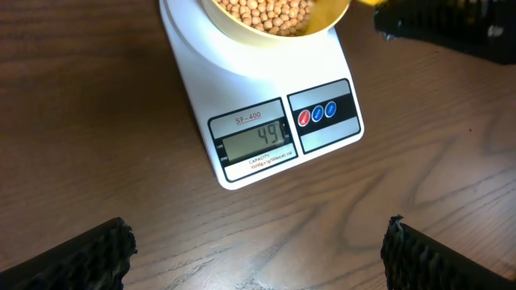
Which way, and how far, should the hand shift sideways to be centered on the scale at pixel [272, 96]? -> 0.4 inches to the right, more or less.
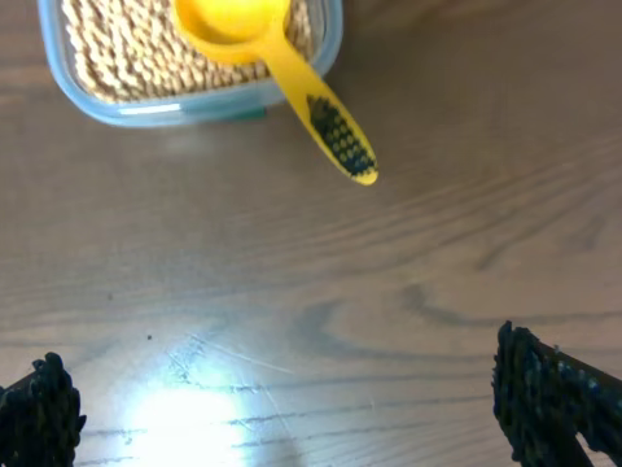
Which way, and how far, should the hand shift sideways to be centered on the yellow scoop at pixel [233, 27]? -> 0.8 inches to the left, more or less.
